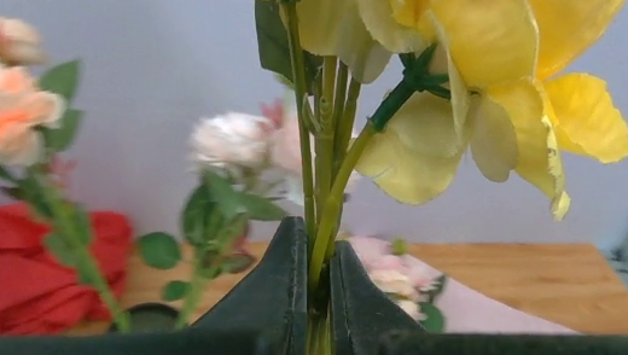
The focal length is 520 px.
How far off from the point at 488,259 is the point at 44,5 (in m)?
0.755

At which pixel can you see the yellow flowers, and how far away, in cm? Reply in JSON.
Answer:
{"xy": [495, 31], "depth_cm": 8.0}

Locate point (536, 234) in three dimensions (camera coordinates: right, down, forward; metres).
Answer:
(0.409, 0.105, 0.944)

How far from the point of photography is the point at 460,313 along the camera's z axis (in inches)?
30.92

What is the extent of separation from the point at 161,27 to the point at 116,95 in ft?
0.365

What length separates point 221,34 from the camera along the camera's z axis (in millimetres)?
636

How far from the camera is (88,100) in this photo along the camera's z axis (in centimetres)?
66.3

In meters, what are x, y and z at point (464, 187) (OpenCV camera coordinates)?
(0.246, 0.017, 0.846)

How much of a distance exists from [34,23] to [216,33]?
0.203 meters

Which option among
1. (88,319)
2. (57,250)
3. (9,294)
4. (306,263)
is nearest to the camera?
(306,263)

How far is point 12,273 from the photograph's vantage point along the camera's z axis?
630 millimetres

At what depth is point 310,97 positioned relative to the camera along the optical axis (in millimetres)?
117

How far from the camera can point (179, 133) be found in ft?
2.334

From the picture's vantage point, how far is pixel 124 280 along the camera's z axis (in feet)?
2.427

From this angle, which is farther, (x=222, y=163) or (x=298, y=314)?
(x=222, y=163)

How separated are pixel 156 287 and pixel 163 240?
32.4 centimetres

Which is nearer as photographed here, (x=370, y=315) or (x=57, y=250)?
(x=370, y=315)

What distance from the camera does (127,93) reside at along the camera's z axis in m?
0.666
